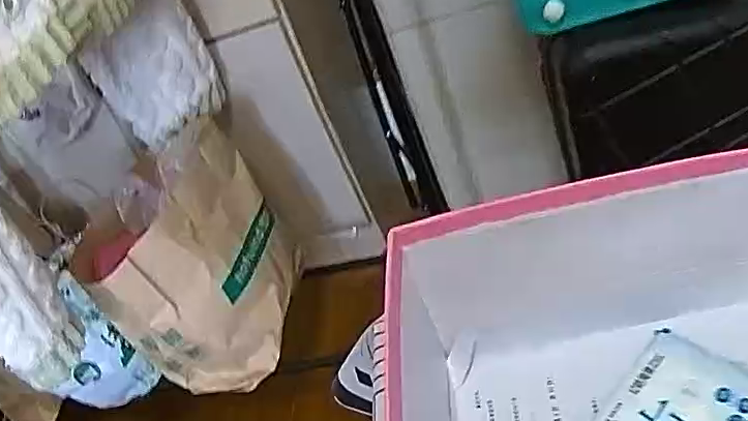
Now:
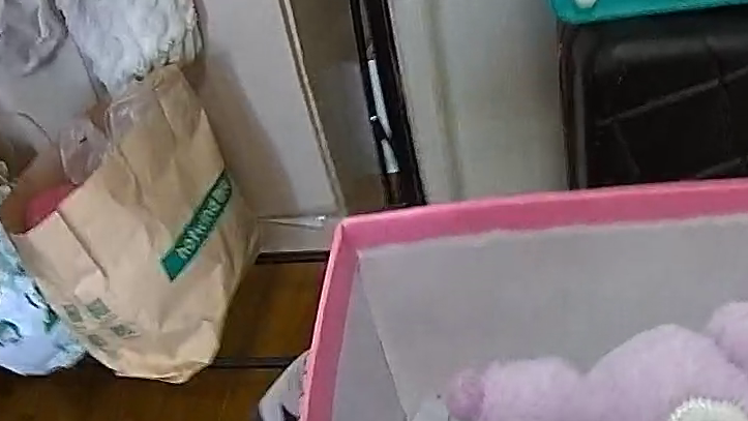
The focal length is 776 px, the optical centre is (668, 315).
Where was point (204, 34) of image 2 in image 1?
[226, 85]
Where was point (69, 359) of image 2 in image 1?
[146, 387]
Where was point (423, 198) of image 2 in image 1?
[442, 197]
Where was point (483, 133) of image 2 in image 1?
[487, 135]
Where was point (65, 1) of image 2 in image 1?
[100, 77]
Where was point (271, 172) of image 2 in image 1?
[304, 195]
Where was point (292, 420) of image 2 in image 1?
[370, 383]
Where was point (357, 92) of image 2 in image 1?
[369, 112]
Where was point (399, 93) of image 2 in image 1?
[408, 110]
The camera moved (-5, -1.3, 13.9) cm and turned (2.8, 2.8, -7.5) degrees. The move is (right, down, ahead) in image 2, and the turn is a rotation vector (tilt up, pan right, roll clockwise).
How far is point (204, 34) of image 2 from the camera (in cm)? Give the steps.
In image 1: (226, 85)
Lens distortion: too large to triangulate
Estimated depth ≈ 91.4 cm
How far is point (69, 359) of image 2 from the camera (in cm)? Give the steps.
In image 1: (146, 387)
Lens distortion: too large to triangulate
Estimated depth ≈ 86.6 cm
